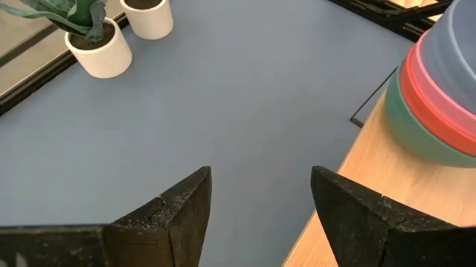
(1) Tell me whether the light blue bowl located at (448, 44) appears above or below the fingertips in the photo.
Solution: The light blue bowl located at (448, 44) appears above the fingertips in the photo.
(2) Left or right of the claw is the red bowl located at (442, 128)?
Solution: Going by the photo, right.
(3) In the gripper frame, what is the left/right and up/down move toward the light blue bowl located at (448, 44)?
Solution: Move 6.5 inches right and 2.3 inches up.
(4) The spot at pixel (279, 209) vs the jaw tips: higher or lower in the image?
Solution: The spot at pixel (279, 209) is lower in the image.
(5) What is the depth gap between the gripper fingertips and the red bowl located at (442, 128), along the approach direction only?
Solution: That'd be 4.1 inches.
